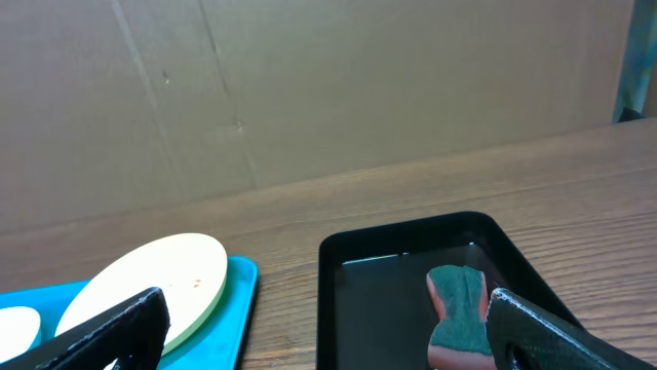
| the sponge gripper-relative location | right 0.097 m, down 0.138 m, forward 0.098 m |
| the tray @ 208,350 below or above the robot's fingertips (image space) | below |
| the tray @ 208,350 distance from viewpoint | 0.316 m |
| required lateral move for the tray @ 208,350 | left |
